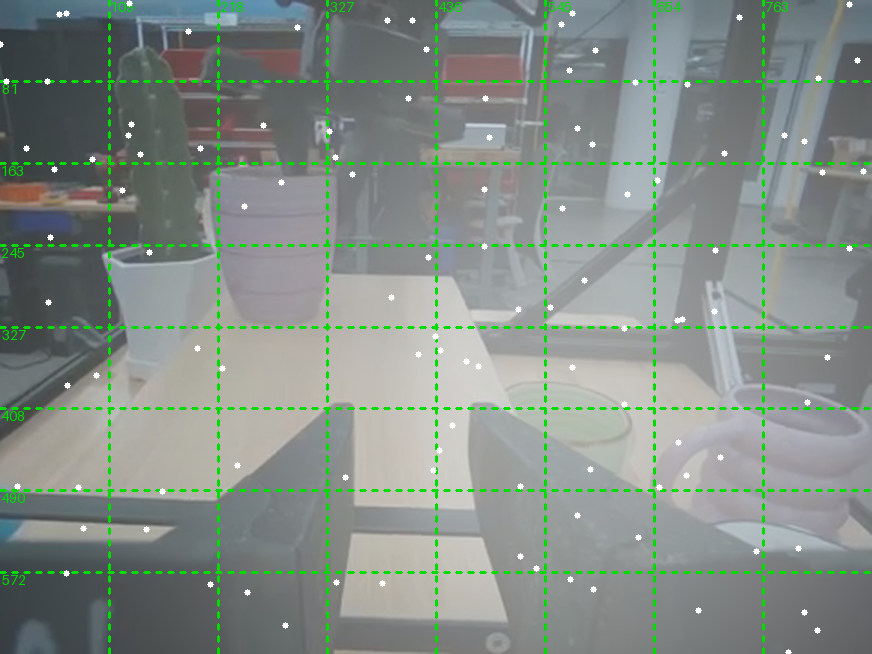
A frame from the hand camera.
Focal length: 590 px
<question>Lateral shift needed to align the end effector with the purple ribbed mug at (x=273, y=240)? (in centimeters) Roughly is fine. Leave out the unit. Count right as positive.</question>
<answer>-7</answer>
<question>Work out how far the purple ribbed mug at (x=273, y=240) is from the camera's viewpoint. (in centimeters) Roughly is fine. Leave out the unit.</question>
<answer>39</answer>
